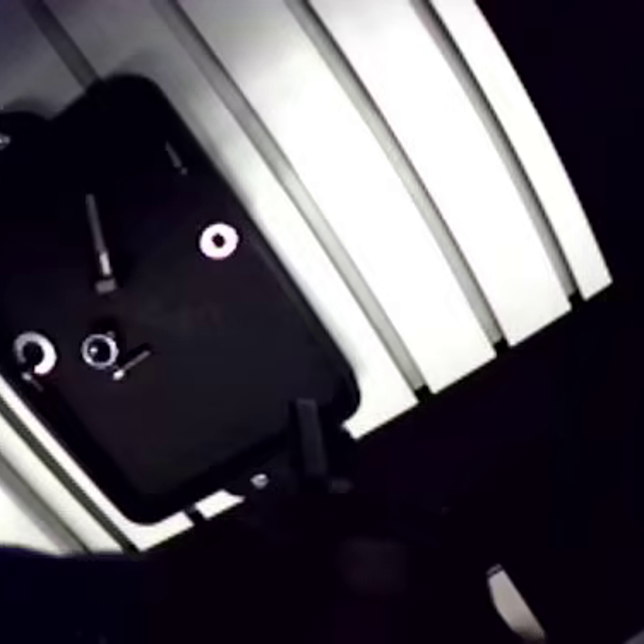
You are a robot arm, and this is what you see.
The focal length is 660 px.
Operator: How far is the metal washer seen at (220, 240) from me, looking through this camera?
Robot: 31.2 cm
